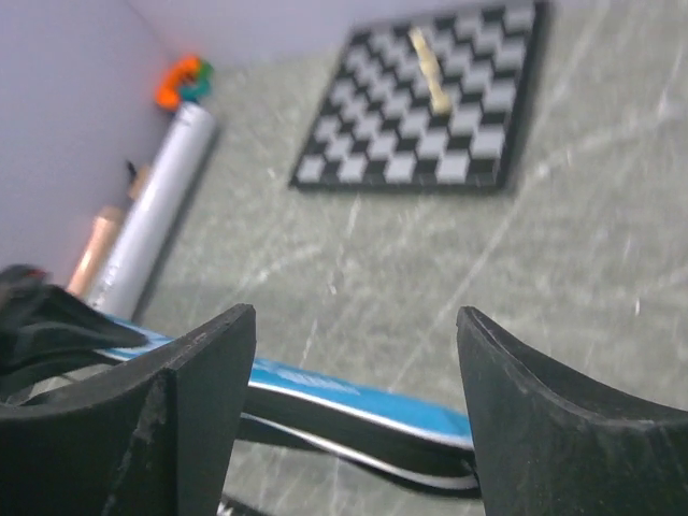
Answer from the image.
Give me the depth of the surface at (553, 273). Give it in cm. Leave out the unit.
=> 45.9
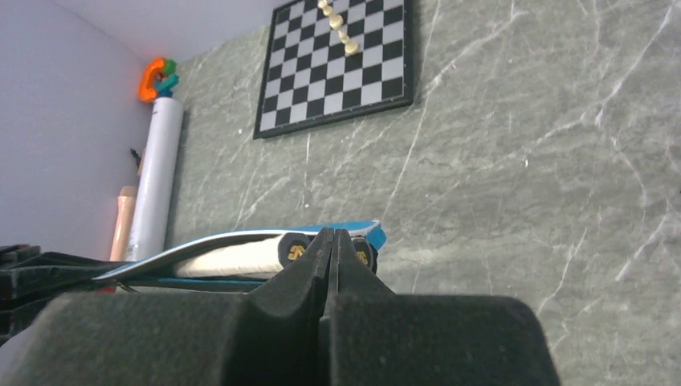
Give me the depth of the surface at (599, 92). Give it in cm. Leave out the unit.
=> 41.3
